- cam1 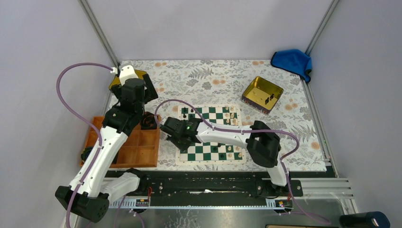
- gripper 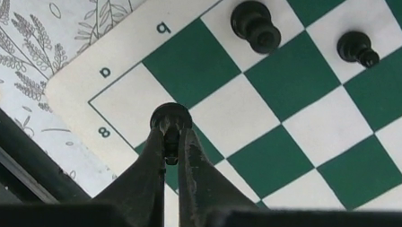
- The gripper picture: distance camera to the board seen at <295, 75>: 20.1 cm.
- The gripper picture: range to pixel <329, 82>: 20.4 cm.
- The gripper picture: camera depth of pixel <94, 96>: 20.2 cm.
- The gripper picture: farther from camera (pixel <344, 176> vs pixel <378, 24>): Pixel <344, 176>.
